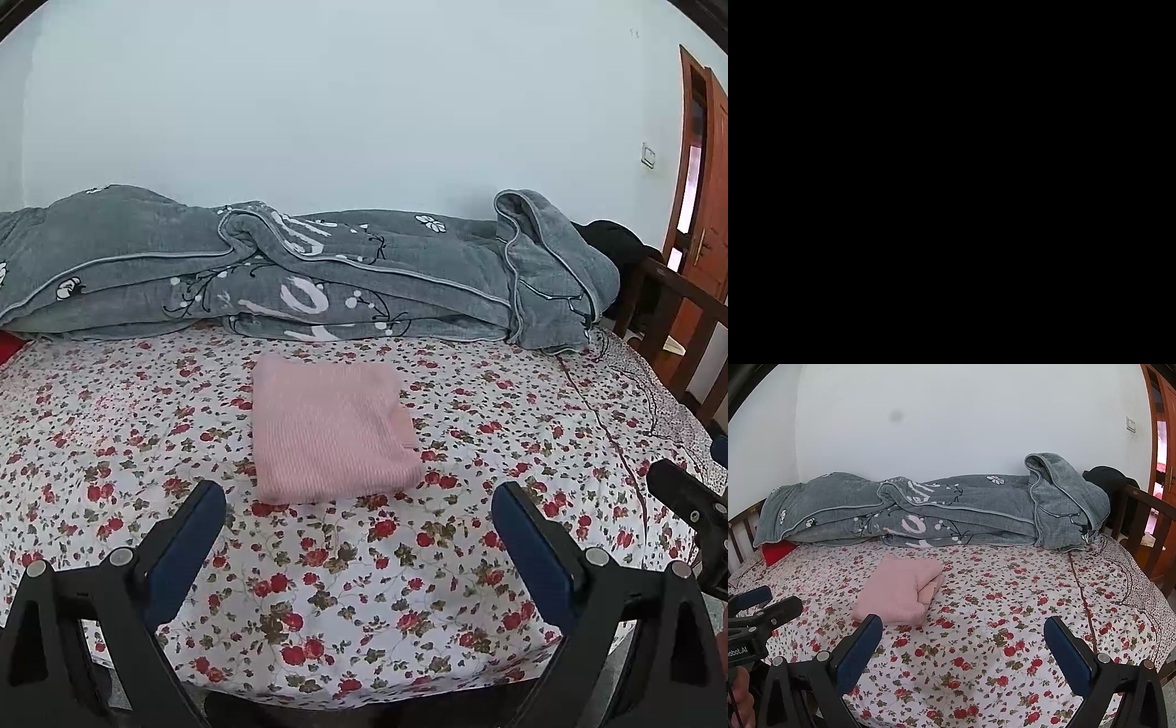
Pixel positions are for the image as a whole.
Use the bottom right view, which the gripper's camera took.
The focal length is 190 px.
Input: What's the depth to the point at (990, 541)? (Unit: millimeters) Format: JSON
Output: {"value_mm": 698}
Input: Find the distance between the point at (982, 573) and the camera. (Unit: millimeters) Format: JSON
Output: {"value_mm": 550}
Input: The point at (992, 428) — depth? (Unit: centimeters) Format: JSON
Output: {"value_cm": 81.5}
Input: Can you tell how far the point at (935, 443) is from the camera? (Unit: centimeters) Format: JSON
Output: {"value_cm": 88.1}
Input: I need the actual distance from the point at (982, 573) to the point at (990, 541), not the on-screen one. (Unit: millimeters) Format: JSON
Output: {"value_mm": 187}
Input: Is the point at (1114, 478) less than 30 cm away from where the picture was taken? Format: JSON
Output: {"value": false}
